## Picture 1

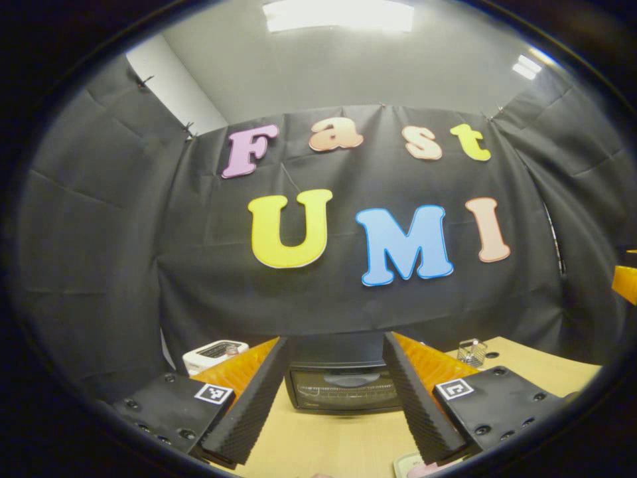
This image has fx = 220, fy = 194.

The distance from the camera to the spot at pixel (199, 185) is 95.1 centimetres.
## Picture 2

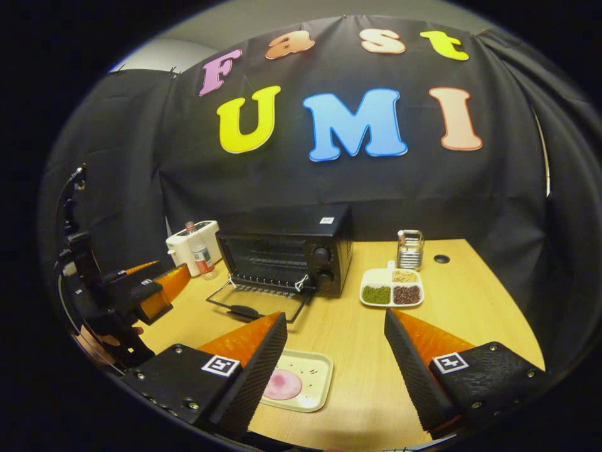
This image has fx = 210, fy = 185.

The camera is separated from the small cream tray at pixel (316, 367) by 26.4 centimetres.
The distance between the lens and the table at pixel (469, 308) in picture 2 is 28.4 centimetres.
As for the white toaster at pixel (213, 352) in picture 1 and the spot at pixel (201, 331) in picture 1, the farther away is the spot at pixel (201, 331) in picture 1.
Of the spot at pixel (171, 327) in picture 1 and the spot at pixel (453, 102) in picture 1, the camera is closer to the spot at pixel (171, 327) in picture 1.
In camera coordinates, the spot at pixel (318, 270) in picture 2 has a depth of 44.2 centimetres.
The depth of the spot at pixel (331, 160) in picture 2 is 63.5 centimetres.
